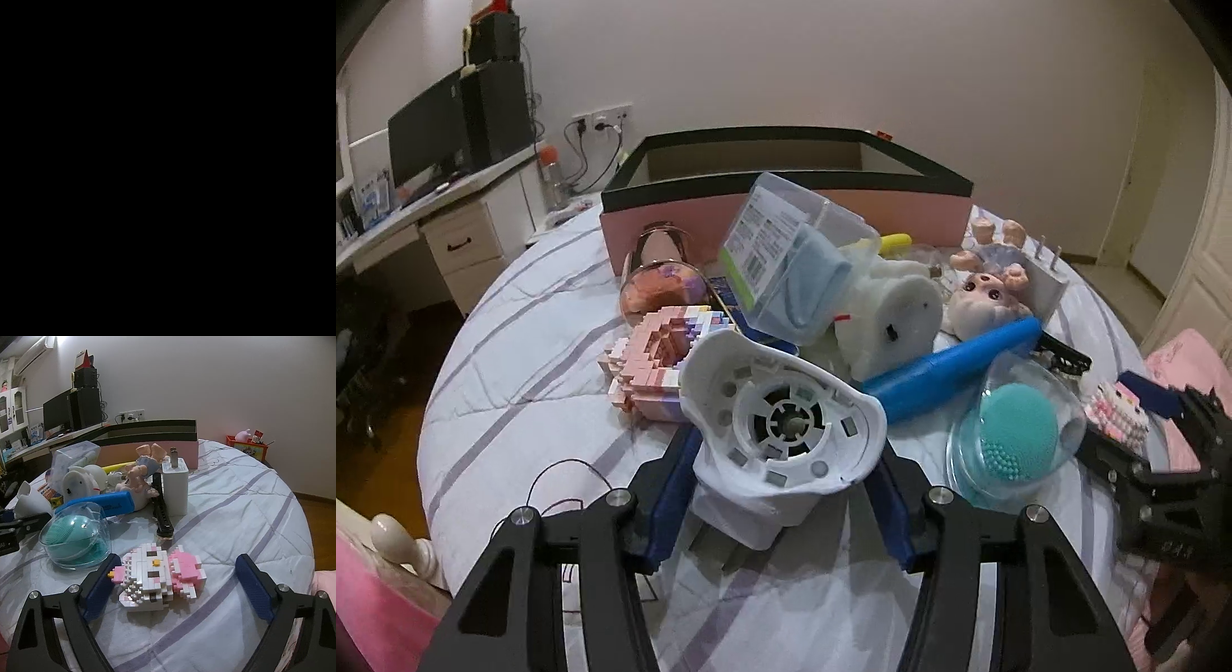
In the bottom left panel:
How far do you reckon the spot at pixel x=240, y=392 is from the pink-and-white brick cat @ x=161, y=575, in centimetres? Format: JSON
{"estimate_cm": 144.7}
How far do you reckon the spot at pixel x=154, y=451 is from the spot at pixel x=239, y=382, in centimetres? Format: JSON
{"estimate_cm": 135.9}
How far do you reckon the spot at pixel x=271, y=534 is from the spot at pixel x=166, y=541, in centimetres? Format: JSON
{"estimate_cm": 9.5}
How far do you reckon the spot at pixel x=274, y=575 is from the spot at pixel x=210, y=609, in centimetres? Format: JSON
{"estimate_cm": 5.5}
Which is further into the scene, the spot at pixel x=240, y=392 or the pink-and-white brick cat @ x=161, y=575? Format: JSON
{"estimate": "spot at pixel x=240, y=392"}
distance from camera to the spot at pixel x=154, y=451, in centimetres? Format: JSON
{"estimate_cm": 15.7}
